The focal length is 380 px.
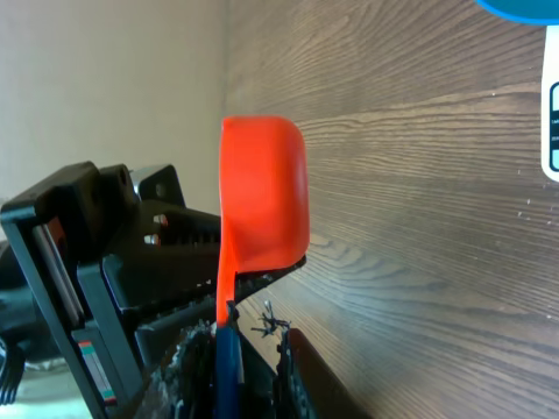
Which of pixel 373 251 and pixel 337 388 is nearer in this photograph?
pixel 337 388

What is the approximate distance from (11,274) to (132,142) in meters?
0.695

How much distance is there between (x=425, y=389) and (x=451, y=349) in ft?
0.180

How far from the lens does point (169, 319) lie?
0.138m

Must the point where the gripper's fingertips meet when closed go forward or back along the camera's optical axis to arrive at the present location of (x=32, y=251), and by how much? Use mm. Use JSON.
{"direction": "forward", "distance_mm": 23}

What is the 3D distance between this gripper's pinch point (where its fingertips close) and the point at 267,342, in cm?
60.4

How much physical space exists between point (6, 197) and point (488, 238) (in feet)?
2.506

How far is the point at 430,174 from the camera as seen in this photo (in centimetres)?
36.0

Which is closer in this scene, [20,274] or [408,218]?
[20,274]

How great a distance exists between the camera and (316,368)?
2.81 inches

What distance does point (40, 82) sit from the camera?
67.5 cm

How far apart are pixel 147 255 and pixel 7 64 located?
0.737 m

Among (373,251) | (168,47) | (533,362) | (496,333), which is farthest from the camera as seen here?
(168,47)

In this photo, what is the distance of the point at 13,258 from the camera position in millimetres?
139

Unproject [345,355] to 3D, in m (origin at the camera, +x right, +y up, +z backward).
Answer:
(0.081, -0.181, -0.476)

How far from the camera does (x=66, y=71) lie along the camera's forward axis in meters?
0.697

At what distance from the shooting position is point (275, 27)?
2.107 feet

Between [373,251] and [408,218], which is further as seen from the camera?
[373,251]

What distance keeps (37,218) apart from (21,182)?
69.6 centimetres

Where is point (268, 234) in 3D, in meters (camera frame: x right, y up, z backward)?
(-0.004, -0.008, -0.119)

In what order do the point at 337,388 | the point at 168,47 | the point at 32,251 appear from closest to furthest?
1. the point at 337,388
2. the point at 32,251
3. the point at 168,47

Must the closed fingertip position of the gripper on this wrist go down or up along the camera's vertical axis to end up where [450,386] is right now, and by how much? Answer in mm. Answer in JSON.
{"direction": "down", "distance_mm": 122}

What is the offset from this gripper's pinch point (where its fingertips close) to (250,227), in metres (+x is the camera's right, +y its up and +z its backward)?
(-0.001, 0.029, -0.022)

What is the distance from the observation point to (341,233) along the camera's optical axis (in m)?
0.480

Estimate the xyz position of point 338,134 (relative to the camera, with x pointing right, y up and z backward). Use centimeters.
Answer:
(7.4, 9.5, -48.6)

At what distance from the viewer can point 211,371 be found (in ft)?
0.249

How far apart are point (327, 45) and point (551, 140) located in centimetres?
32.3
